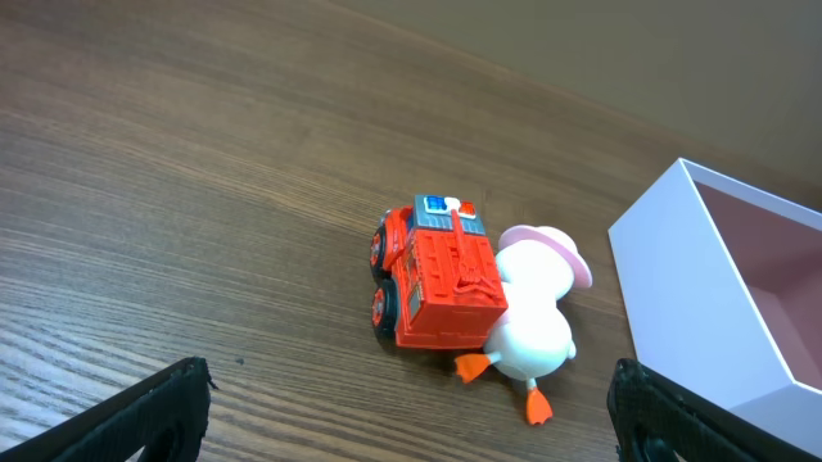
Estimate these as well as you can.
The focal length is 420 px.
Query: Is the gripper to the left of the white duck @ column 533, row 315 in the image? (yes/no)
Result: Yes
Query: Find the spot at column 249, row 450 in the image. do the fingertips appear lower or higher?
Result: Higher
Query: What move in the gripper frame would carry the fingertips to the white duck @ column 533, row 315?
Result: Right: 6.9 cm / down: 7.4 cm / forward: 12.0 cm
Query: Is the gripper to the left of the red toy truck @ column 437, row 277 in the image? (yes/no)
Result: Yes
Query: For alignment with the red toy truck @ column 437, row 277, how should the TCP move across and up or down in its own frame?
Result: Right: 1.3 cm / down: 3.8 cm
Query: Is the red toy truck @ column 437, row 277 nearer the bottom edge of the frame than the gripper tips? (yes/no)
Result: No
